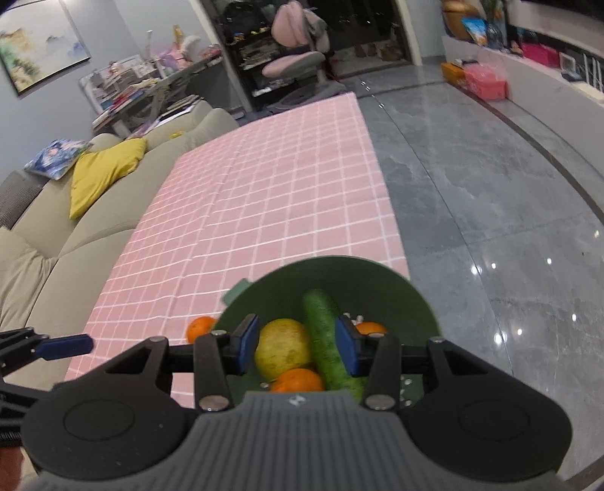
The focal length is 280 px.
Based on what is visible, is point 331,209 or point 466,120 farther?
point 466,120

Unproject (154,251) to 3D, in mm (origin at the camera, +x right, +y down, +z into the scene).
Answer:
(-306, -5, 553)

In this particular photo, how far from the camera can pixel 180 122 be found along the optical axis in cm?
128.7

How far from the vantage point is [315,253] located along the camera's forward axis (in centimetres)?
38.1

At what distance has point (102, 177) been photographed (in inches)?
42.19

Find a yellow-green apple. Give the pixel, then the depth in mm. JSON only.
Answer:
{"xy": [283, 347], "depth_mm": 233}

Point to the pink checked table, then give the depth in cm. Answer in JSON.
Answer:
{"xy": [264, 196], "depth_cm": 52.5}

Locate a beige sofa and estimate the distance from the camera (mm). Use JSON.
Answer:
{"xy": [75, 234], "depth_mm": 929}

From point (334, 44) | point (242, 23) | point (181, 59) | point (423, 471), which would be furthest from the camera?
point (334, 44)

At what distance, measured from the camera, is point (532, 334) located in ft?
1.669

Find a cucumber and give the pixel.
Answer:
(328, 339)

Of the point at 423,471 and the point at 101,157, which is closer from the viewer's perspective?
the point at 423,471

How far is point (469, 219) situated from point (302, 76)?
1965mm

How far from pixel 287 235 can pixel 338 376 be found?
0.265m

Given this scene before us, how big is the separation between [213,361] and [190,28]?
9.742 ft

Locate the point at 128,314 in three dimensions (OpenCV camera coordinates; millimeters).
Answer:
(-310, 111, 445)

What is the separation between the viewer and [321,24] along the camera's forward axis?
1.525 m

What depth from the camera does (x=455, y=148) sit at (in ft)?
3.539

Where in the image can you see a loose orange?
(200, 328)

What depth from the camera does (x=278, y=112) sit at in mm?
2018

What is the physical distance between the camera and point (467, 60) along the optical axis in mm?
1462

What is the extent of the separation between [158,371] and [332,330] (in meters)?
0.166

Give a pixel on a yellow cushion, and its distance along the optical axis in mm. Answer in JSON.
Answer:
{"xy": [102, 170], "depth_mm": 1093}
